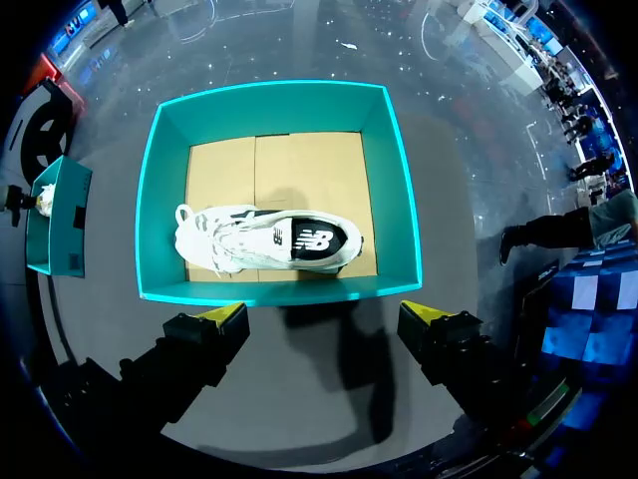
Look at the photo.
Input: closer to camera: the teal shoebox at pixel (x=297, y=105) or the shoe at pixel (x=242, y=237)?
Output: The shoe
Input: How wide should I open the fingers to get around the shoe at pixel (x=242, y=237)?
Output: Approx. 7.4 cm
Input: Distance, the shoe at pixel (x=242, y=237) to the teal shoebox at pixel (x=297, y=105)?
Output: Approx. 22.4 cm
